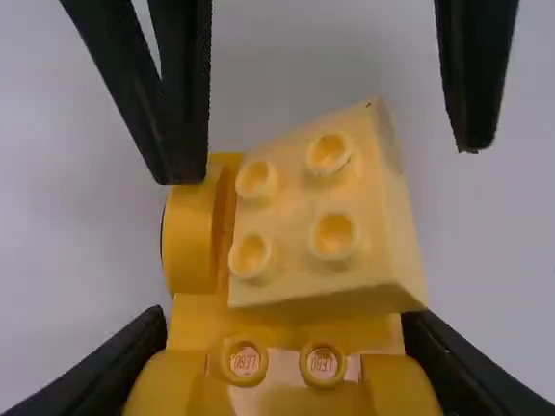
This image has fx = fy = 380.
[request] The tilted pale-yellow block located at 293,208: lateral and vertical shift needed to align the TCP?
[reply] Go 0.2 centimetres right and 3.8 centimetres up.
